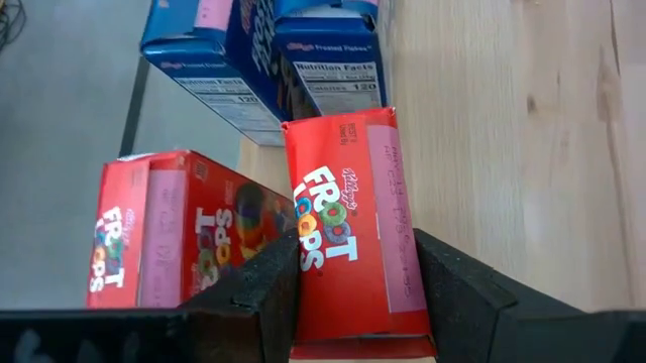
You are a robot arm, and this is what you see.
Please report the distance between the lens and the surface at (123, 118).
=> Close to 5.2 feet.
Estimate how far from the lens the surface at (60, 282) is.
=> I'd estimate 4.8 feet.
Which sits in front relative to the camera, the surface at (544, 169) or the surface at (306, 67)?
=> Closer: the surface at (306, 67)
